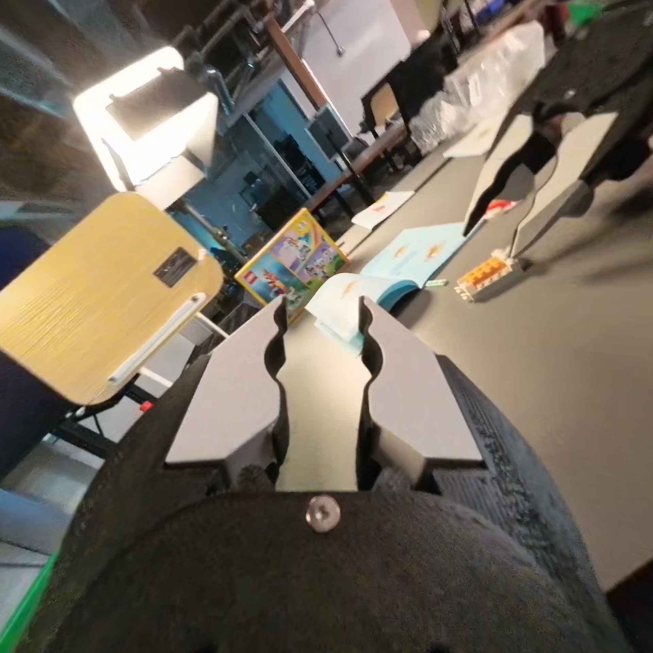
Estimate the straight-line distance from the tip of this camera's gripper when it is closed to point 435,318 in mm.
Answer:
183

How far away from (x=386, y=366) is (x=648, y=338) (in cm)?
18.4

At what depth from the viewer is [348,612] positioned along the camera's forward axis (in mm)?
40

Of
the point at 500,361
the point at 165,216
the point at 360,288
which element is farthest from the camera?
the point at 165,216

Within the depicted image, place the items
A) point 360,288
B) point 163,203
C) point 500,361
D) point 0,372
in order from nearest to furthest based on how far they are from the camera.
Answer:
point 500,361 → point 360,288 → point 163,203 → point 0,372

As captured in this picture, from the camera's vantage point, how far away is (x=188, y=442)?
6.6 centimetres

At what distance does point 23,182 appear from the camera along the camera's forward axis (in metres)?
3.431

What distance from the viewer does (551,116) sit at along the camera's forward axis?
0.226 metres

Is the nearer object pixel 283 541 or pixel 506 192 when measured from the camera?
pixel 283 541

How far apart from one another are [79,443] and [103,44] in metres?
3.463

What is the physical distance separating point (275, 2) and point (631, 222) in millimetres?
5572

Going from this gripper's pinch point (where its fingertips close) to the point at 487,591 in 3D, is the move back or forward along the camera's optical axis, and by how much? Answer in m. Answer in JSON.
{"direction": "back", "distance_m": 0.111}

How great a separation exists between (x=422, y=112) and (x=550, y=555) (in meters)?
0.886

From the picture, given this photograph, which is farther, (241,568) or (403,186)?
(403,186)

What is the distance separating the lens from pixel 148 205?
1.596 ft

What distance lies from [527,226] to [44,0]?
399.7cm

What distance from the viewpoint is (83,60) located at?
2.746m

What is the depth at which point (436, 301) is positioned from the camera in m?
0.312

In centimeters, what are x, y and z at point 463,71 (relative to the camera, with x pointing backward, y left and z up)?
(-60.8, -30.3, 56.7)

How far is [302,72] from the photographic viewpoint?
13.992 feet

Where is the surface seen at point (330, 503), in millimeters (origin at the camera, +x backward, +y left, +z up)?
(-52, -1, -34)

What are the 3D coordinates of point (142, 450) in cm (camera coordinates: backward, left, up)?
(-6.4, 4.3, -2.9)

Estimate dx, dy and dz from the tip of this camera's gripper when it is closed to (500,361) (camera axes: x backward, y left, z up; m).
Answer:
(-0.060, -0.134, -0.042)

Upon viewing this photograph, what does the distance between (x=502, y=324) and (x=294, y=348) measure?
32.5 centimetres

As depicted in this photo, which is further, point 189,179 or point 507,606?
point 189,179

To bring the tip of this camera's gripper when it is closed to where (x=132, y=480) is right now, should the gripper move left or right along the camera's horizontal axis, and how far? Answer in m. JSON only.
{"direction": "left", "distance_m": 0.042}

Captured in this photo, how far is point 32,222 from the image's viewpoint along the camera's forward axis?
3.586m
